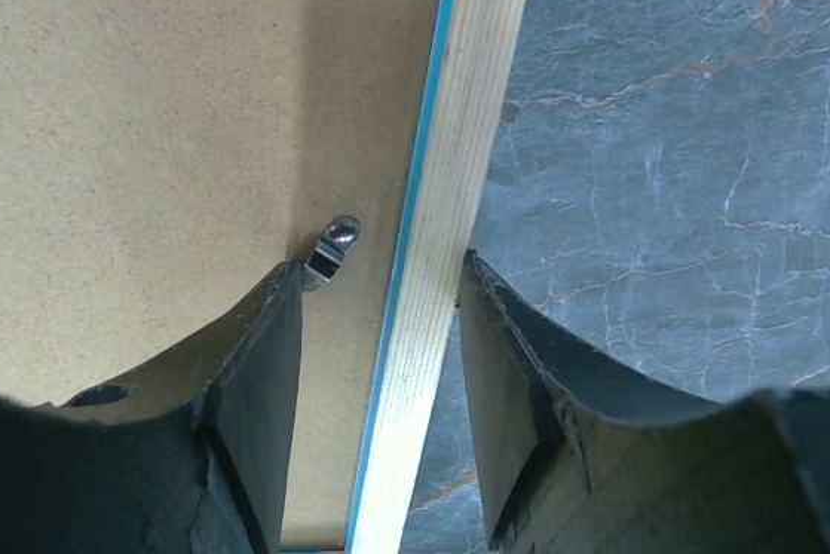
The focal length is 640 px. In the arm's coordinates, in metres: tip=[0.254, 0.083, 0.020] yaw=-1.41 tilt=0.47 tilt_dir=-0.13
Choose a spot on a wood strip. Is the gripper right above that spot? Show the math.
Wood strip: pixel (446, 122)
Going straight down, the gripper lands at: (374, 245)
Offset right in the picture ≈ 0.016 m
Offset up in the picture ≈ 0.033 m
Picture right, in the arm's axes = (cos(yaw), sin(yaw)) = (cos(-1.41), sin(-1.41)) = (0.160, -0.987)
Picture up, in the arm's axes = (-sin(yaw), cos(yaw)) = (0.987, 0.160)
Move = offset right * picture right + offset up * picture up = 0.016 * (0.160, -0.987) + 0.033 * (0.987, 0.160) = (0.035, -0.011) m
Goal = tip + move = (0.254, 0.083) + (0.035, -0.011) = (0.289, 0.072) m
Distance to move = sqrt(0.035^2 + (-0.011)^2) = 0.037 m
Lined up (within 0.02 m)? 0.037 >= 0.02, so no
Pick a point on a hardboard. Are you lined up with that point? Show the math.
Hardboard: pixel (97, 33)
Going straight down, the gripper lands at: (374, 245)
Offset right in the picture ≈ -0.054 m
Offset up in the picture ≈ 0.055 m
Picture right, in the arm's axes = (cos(yaw), sin(yaw)) = (cos(-1.41), sin(-1.41)) = (0.160, -0.987)
Picture up, in the arm's axes = (-sin(yaw), cos(yaw)) = (0.987, 0.160)
Move = offset right * picture right + offset up * picture up = -0.054 * (0.160, -0.987) + 0.055 * (0.987, 0.160) = (0.046, 0.062) m
Goal = tip + move = (0.254, 0.083) + (0.046, 0.062) = (0.300, 0.145) m
Distance to move = sqrt(0.046^2 + 0.062^2) = 0.077 m
Lined up (within 0.02 m)? 0.077 >= 0.02, so no
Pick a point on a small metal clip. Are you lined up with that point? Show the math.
Small metal clip: pixel (342, 233)
Going straight down, the gripper lands at: (374, 245)
Offset right in the picture ≈ -0.007 m
Offset up in the picture ≈ 0.004 m
Picture right, in the arm's axes = (cos(yaw), sin(yaw)) = (cos(-1.41), sin(-1.41)) = (0.160, -0.987)
Picture up, in the arm's axes = (-sin(yaw), cos(yaw)) = (0.987, 0.160)
Move = offset right * picture right + offset up * picture up = -0.007 * (0.160, -0.987) + 0.004 * (0.987, 0.160) = (0.003, 0.008) m
Goal = tip + move = (0.254, 0.083) + (0.003, 0.008) = (0.257, 0.091) m
Distance to move = sqrt(0.003^2 + 0.008^2) = 0.009 m
Lined up (within 0.02 m)? 0.009 < 0.02, so yes
